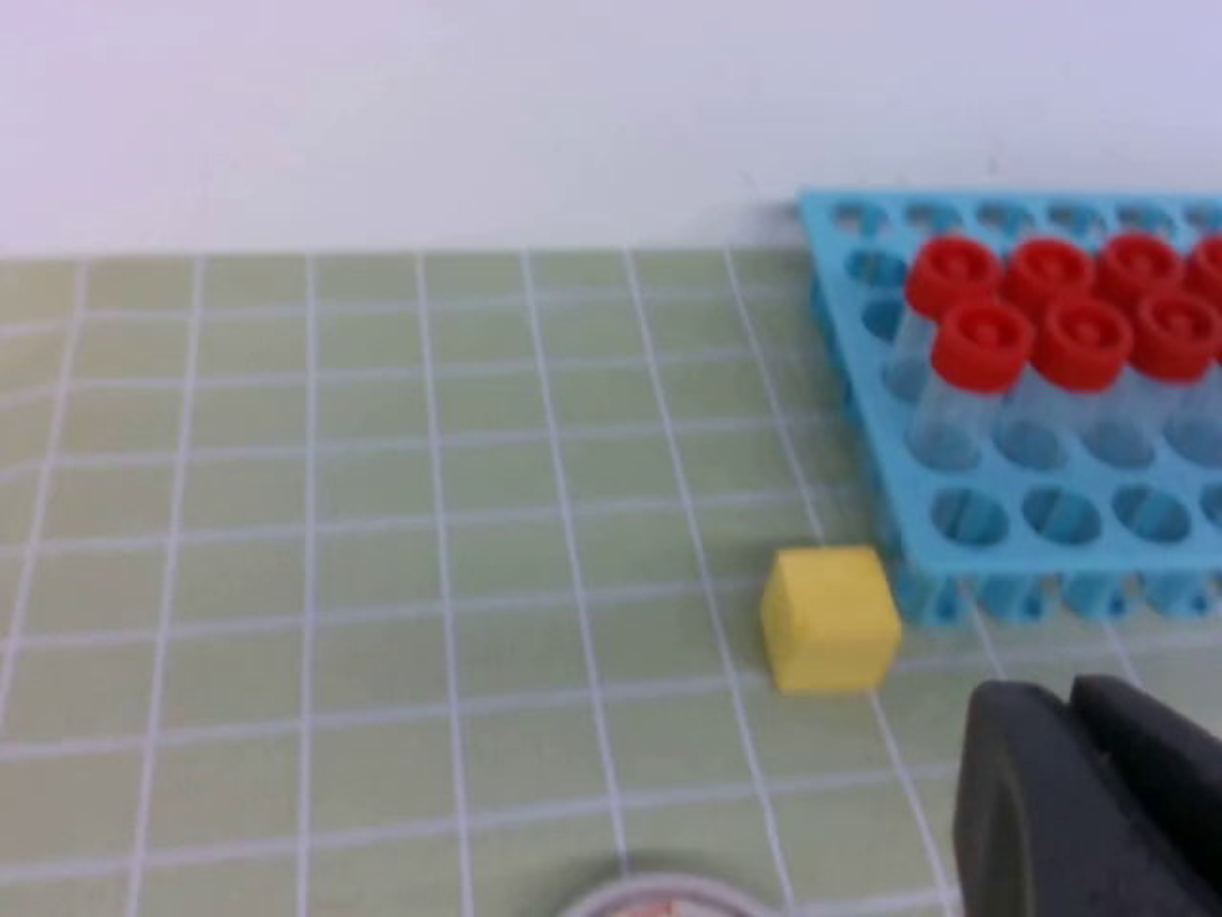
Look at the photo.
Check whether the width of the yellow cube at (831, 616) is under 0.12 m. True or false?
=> true
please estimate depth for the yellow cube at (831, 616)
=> 40.3 cm
